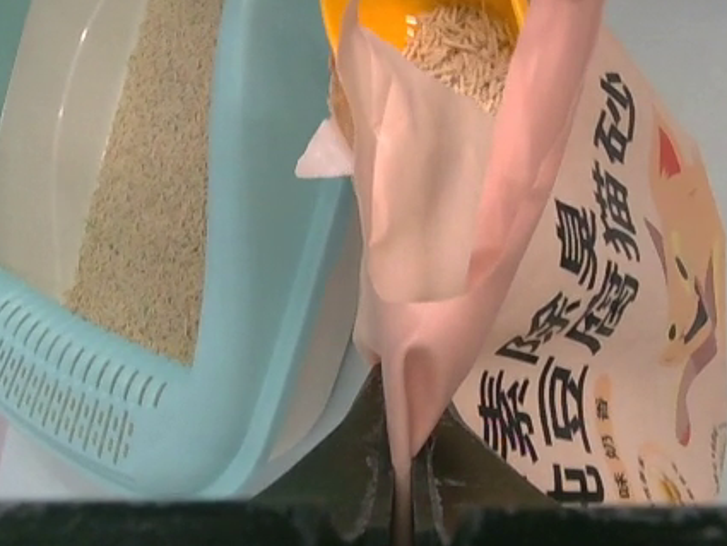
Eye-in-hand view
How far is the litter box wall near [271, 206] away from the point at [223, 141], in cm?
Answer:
3.8 cm
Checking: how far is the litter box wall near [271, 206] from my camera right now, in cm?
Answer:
33.4 cm
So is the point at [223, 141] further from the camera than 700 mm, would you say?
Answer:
no
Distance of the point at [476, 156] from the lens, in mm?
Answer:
110 mm
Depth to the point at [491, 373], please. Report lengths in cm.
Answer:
14.7 cm
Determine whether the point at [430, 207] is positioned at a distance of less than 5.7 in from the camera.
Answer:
yes
